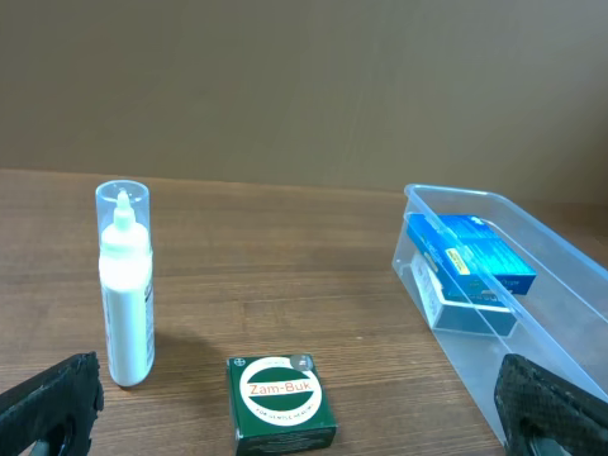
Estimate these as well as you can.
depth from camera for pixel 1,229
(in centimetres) Approximately 41.5 cm.
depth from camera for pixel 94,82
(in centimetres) Approximately 50.3 cm.
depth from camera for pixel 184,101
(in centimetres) Approximately 54.0 cm.
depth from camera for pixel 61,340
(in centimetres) Approximately 31.1 cm.
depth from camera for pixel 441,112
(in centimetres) Approximately 64.0 cm.
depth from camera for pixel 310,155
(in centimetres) Approximately 62.6 cm.
